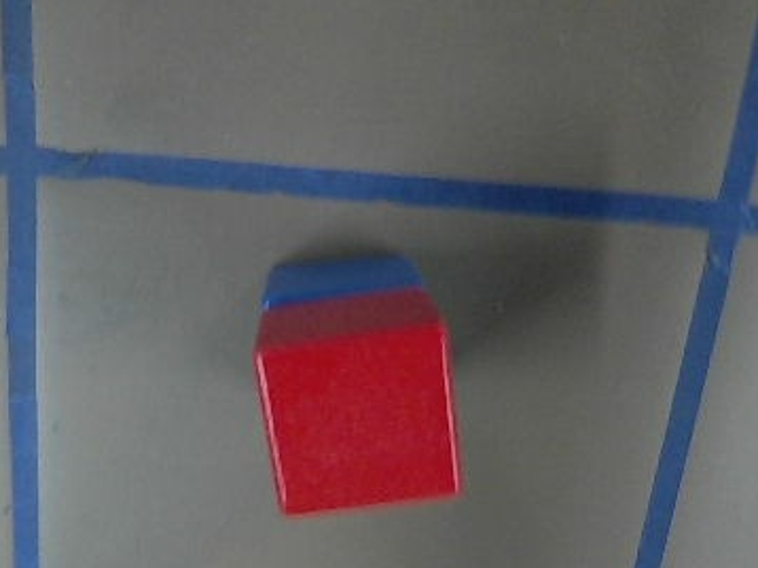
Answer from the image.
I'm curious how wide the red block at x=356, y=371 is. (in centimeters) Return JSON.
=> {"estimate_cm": 5.0}
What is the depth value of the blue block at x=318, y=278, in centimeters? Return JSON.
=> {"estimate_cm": 31.5}
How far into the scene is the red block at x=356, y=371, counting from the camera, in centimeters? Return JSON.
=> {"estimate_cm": 25.6}
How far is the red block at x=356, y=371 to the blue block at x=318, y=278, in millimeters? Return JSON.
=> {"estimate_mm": 68}
